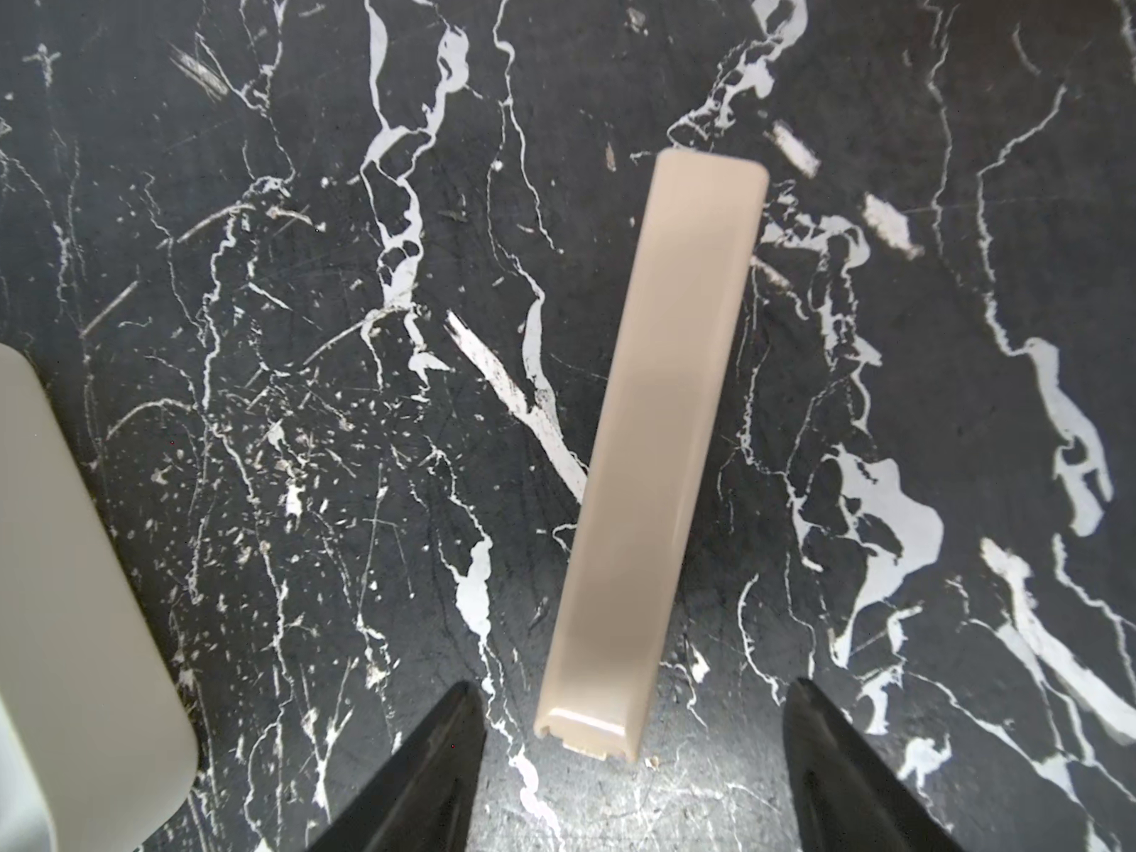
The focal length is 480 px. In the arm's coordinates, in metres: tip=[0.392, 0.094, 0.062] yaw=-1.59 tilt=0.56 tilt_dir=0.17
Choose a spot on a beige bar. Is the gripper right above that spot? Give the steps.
Beige bar: pixel (700, 226)
Where the gripper would land: (651, 669)
Offset right in the image: about 0.011 m
Offset up in the image: about 0.095 m
Image right, in the arm's axes = (cos(yaw), sin(yaw)) = (cos(-1.59), sin(-1.59)) = (-0.019, -1.000)
Image up, in the arm's axes = (-sin(yaw), cos(yaw)) = (1.000, -0.019)
Move = offset right * image right + offset up * image up = 0.011 * (-0.019, -1.000) + 0.095 * (1.000, -0.019) = (0.095, -0.013) m
Target = tip + move = (0.392, 0.094) + (0.095, -0.013) = (0.487, 0.081) m
Distance to move = sqrt(0.095^2 + (-0.013)^2) = 0.096 m
Lined up (within 0.02 m)? 0.096 >= 0.02, so no
